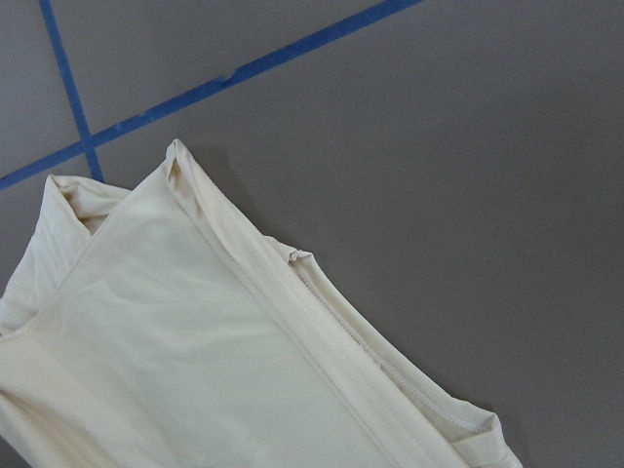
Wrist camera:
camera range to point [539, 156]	27 cm
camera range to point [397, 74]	29 cm
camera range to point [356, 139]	29 cm
